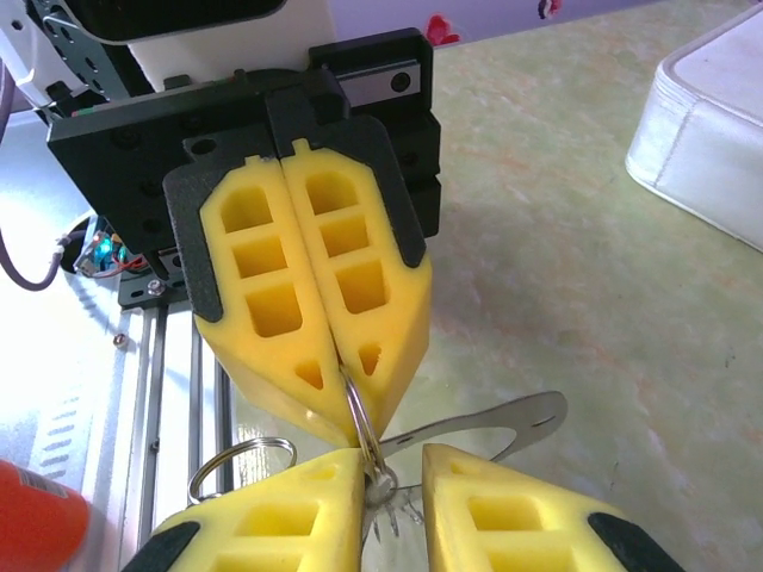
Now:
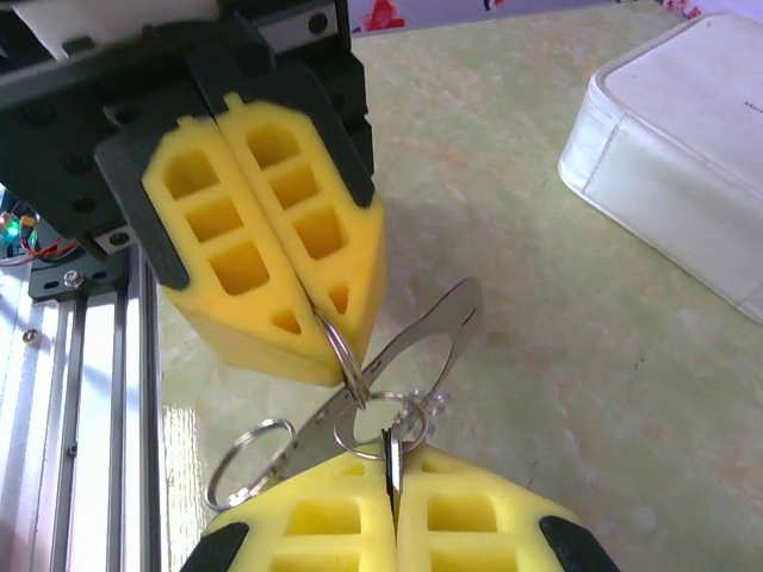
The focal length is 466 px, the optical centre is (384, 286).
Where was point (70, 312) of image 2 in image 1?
[153, 319]
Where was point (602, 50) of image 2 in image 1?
[668, 44]
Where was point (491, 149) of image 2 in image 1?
[553, 150]
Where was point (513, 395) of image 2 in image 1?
[588, 394]
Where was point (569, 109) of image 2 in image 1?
[634, 105]
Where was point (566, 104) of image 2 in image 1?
[631, 100]
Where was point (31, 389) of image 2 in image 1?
[120, 387]
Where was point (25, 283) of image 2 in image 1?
[115, 292]
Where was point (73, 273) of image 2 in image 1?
[156, 282]
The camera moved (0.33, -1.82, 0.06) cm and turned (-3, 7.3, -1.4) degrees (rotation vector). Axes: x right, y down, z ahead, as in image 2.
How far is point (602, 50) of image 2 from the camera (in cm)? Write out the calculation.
In image 1: (668, 44)
Lens distortion: small
With the camera's turn undone = (668, 44) rotated by (3, -7.3, 1.4) degrees = (604, 36)
Shift in y = 36 - 50 = -14 px
Pixels from centre = 36 - 286 = -250 px
Depth = (focal length * move down - pixels from centre * move ahead) / shift = (466 * (-1.82) - (-250) * 0.06) / (-14) = (-848.12 - (-15)) / (-14) = -833.12 / (-14) = 59.5 cm
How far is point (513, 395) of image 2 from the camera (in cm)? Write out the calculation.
In image 1: (588, 394)
Lens distortion: small
With the camera's turn undone = (588, 394) rotated by (3, -7.3, 1.4) degrees = (517, 368)
Shift in y = 368 - 395 = -27 px
Pixels from centre = 368 - 286 = 82 px
Depth = (focal length * move down - pixels from centre * move ahead) / shift = (466 * (-1.82) - 82 * 0.06) / (-27) = (-848.12 - 4.92) / (-27) = -853.04 / (-27) = 31.6 cm
